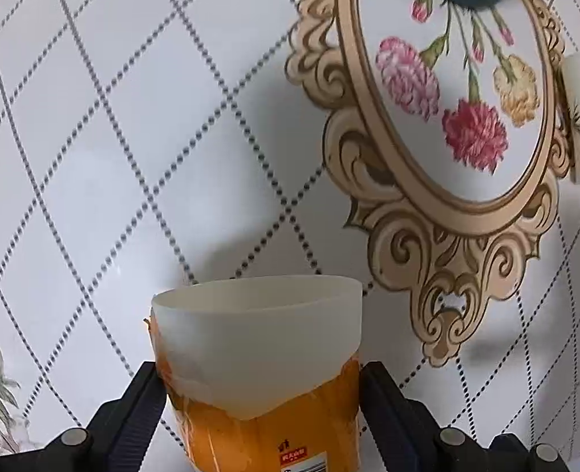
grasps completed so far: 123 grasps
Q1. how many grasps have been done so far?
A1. 123 grasps

Q2. Next, the distance between the spot at pixel (117, 245) and the point @ (86, 143). Round it.
A2. Roughly 6 cm in a straight line.

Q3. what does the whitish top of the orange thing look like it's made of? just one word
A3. plastic

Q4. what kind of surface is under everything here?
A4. it's a white patterned covering with dotted diamond lines and ornate brown decoration.

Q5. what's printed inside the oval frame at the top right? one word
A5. flowers

